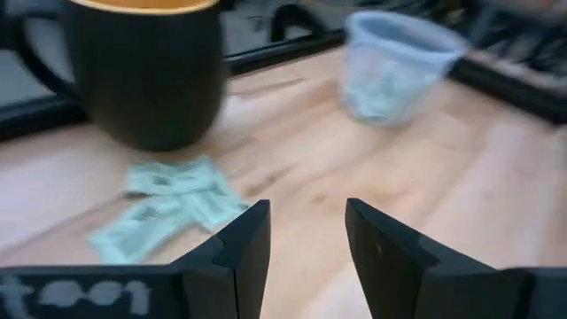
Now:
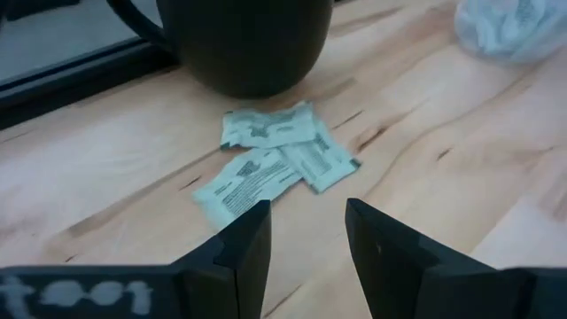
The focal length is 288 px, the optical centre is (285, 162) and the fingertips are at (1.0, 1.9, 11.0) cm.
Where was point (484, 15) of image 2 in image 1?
[360, 88]
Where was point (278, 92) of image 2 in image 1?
[181, 146]
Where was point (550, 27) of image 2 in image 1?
[410, 99]
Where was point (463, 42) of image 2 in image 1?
[347, 108]
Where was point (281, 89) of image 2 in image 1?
[184, 142]
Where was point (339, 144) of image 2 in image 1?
[232, 191]
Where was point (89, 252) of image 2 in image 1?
out of view
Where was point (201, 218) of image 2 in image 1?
[96, 259]
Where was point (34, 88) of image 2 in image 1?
out of view
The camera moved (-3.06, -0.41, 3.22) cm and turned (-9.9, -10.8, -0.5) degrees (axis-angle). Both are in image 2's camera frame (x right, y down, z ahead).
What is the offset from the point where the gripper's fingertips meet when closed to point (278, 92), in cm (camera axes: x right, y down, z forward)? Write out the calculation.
In image 1: (181, 146)
Lens distortion: small
With the camera's turn undone = (181, 146) rotated by (9.9, 10.8, 0.5) degrees = (238, 96)
Parallax in x = 238 - 278 = -40 px
Pixels from centre = 238 - 285 = -47 px
Depth = (focal length * move right - pixels from centre * move ahead) / parallax = (288 * (-3.06) - (-47) * 3.22) / (-40) = (-881.28 - (-151.34)) / (-40) = -729.94 / (-40) = 18.2 cm
Right of the camera = (x - centre x) * depth / focal length = (278 - 285) * 18.2 / 288 = -0.4 cm
Down from the camera = (y - centre y) * depth / focal length = (92 - 162) * 18.2 / 288 = -4.4 cm
Offset = (right, down, depth) - fingertips = (-0.4, -4.4, 18.2) - (1.0, 1.9, 11.0) = (-1.4, -6.3, 7.2) cm
Between the fingers? no
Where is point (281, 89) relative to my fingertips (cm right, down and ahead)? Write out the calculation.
In image 1: (184, 142)
Lens distortion: small
With the camera's turn undone = (184, 142) rotated by (9.9, 10.8, 0.5) degrees = (240, 92)
Parallax in x = 240 - 281 = -41 px
Pixels from centre = 240 - 285 = -45 px
Depth = (focal length * move right - pixels from centre * move ahead) / parallax = (288 * (-3.06) - (-45) * 3.22) / (-41) = (-881.28 - (-144.9)) / (-41) = -736.38 / (-41) = 18.0 cm
Right of the camera = (x - centre x) * depth / focal length = (281 - 285) * 18.0 / 288 = -0.2 cm
Down from the camera = (y - centre y) * depth / focal length = (89 - 162) * 18.0 / 288 = -4.6 cm
Offset = (right, down, depth) - fingertips = (-0.2, -4.6, 18.0) - (1.0, 1.9, 11.0) = (-1.2, -6.5, 7.0) cm
Between the fingers? no
